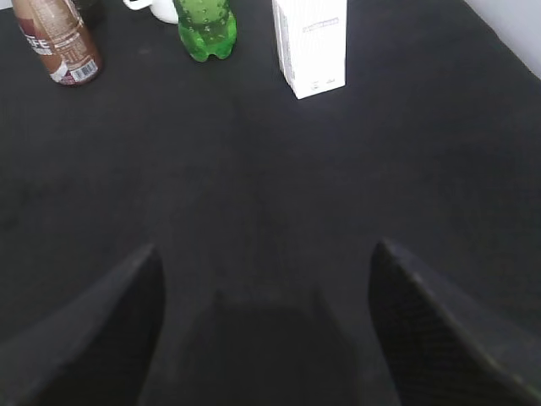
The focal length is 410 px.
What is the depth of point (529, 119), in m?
0.34
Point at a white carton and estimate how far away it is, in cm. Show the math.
Position in the image: (310, 25)
Opposite edges: (278, 49), (345, 49)
Size in the image = 345 - 278 = 67 px
Physical size ≈ 6.0 cm
Distance from the camera = focal length × physical size / size in the image = 410 × 6.0 / 67 = 36.7 cm
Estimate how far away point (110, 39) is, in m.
0.47
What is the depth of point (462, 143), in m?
0.34
